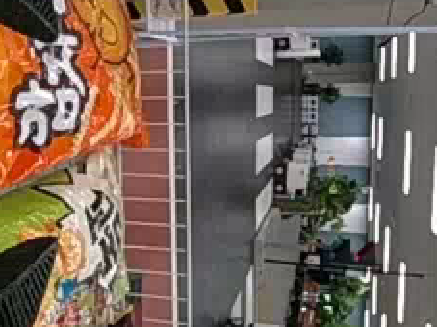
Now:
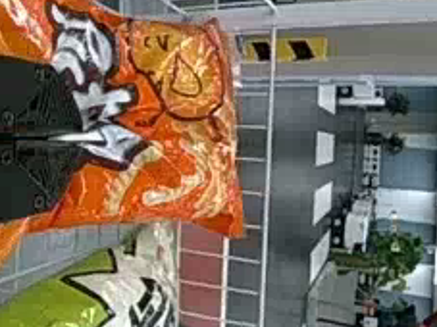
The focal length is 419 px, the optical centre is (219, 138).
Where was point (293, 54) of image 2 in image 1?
[227, 9]
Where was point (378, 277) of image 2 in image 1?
[318, 219]
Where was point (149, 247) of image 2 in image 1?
[96, 167]
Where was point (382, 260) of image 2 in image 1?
[322, 203]
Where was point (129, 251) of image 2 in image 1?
[81, 170]
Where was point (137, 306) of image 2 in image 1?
[90, 208]
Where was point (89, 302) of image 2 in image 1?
[54, 201]
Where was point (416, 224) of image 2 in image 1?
[352, 167]
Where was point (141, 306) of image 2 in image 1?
[93, 208]
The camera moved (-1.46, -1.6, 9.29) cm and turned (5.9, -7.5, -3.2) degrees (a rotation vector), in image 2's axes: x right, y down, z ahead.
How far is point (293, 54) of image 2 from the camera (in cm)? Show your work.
Same point in image 1: (227, 9)
Lens distortion: small
Without the rotation = (227, 9) rotated by (-5.9, 7.5, 3.2) degrees = (287, 56)
Parallax in x = 287 - 293 = -6 px, too small to triangulate
Depth ≈ 198.2 cm
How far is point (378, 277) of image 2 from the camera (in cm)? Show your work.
Same point in image 1: (318, 219)
Lens distortion: small
Without the rotation = (318, 219) rotated by (-5.9, 7.5, 3.2) degrees = (375, 277)
Parallax in x = 375 - 378 = -3 px, too small to triangulate
Depth ≈ 705.5 cm
